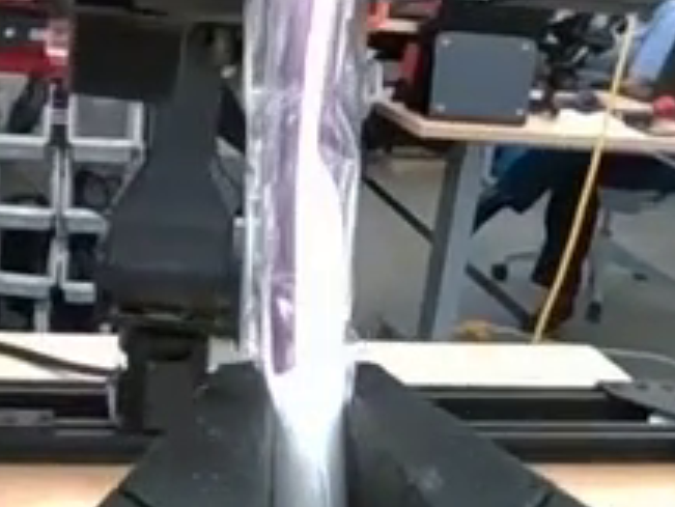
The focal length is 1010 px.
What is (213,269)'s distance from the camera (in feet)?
1.79

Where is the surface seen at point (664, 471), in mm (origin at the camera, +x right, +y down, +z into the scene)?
(208, 141, 692)

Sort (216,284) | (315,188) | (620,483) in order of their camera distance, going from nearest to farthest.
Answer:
(315,188) → (216,284) → (620,483)

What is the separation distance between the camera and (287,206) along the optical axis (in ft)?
0.38

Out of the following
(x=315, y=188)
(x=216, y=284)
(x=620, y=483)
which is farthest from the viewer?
(x=620, y=483)

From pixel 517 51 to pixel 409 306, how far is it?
994 millimetres

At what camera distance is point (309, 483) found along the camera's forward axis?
0.329 feet

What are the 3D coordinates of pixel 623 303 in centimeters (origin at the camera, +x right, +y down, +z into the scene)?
(95.4, 16.7, 359.9)

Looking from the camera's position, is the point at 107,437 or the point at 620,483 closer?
the point at 107,437

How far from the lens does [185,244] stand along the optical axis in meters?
0.55

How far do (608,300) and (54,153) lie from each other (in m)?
2.16

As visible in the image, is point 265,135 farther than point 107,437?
No

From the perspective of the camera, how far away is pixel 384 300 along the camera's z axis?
306.3 cm

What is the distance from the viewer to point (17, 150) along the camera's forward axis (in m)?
2.12

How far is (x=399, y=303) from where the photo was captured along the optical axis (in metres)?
3.05

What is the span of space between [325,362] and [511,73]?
2.24 meters

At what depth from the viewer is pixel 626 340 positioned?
328.8cm

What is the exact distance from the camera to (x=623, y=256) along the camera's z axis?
12.011ft

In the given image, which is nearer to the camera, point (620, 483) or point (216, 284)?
point (216, 284)

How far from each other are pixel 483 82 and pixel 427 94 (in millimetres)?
128

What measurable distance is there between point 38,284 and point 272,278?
2.19m

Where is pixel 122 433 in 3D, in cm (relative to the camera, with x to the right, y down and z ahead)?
(-13.1, 10.8, 59.5)

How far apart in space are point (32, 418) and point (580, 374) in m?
0.43
